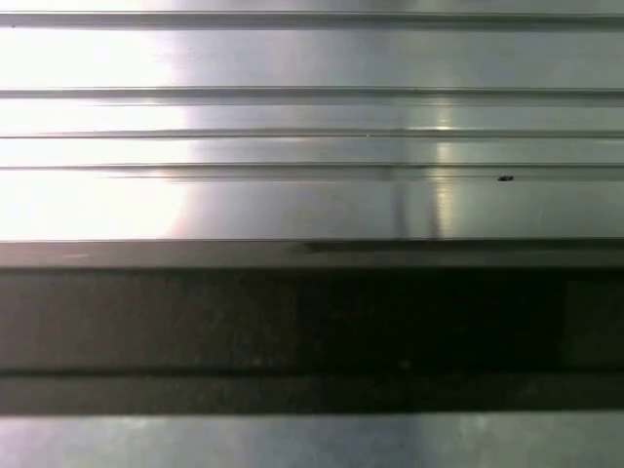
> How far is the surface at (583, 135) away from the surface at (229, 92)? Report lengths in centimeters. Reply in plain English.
~19.8 centimeters
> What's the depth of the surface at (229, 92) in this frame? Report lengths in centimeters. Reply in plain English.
Estimated at 20.7 centimeters.
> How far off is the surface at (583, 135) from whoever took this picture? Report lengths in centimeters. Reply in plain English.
The camera is 21.5 centimeters from the surface at (583, 135).
